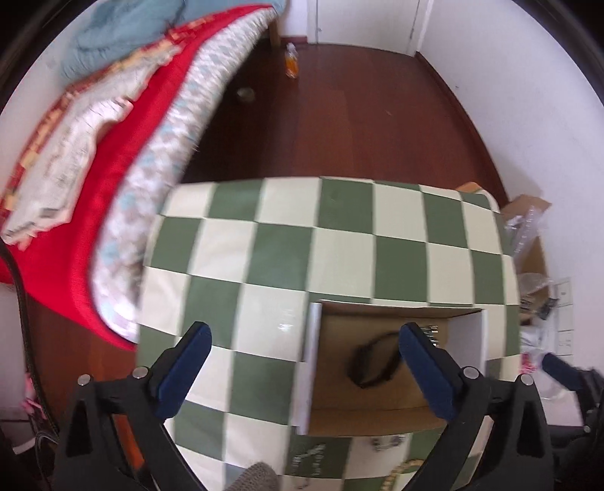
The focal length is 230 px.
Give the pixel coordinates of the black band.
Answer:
(371, 361)

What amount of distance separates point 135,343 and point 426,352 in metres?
0.433

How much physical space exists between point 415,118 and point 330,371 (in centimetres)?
122.2

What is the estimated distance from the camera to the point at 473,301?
24.1 cm

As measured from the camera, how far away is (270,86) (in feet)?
3.350

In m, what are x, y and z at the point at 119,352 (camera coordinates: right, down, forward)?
(-0.686, 0.357, 0.607)

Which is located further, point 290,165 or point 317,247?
point 290,165

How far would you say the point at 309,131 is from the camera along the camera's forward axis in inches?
35.00

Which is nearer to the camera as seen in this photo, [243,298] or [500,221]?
[243,298]

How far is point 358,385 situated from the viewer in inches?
8.06

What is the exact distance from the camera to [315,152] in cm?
84.8

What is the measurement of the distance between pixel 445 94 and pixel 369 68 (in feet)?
1.748

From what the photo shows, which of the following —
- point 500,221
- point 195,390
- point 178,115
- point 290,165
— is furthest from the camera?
point 290,165

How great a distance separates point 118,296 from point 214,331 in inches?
6.29

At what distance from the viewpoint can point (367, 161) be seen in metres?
0.833

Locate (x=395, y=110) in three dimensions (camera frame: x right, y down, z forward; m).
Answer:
(0.474, -0.753, 0.953)

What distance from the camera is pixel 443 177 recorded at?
0.817 m

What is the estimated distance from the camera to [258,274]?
10.18 inches
